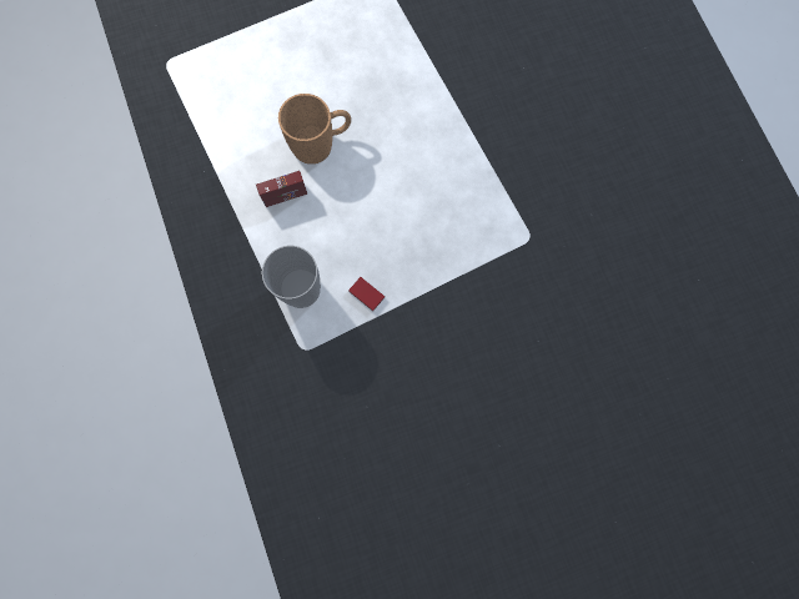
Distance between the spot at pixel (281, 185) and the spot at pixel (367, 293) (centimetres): 22.0
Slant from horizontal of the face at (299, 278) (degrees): 0
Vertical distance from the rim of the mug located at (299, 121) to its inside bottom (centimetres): 8.5
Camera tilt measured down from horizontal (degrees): 78
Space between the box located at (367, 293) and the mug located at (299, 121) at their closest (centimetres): 21.2
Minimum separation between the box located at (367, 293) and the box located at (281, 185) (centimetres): 17.1
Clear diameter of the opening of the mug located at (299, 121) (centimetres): 7.5
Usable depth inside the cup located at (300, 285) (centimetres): 10.7
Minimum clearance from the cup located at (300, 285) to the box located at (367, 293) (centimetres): 4.5
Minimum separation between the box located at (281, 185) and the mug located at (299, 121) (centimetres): 3.1
